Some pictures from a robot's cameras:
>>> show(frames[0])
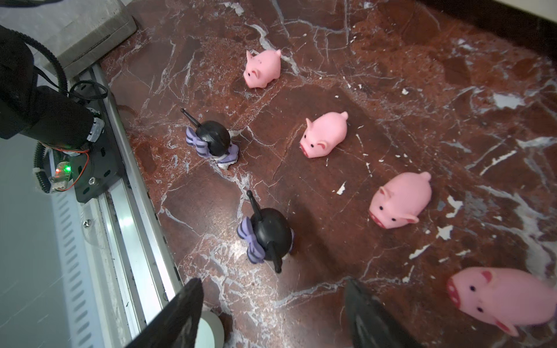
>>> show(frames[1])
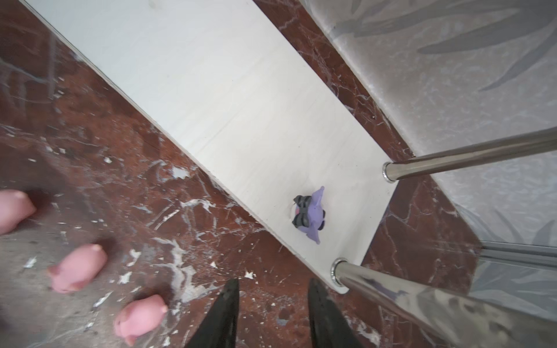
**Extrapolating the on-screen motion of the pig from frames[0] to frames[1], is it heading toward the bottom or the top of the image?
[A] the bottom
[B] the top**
[A] the bottom

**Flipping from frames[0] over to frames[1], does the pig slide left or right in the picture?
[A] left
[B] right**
[A] left

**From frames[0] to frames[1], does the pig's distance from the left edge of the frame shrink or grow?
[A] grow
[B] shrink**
[B] shrink

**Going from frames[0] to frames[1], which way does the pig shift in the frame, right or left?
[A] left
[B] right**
[A] left

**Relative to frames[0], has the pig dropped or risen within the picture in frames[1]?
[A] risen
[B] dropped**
[B] dropped

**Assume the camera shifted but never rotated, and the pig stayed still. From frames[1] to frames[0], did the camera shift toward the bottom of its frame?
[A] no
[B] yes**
[B] yes

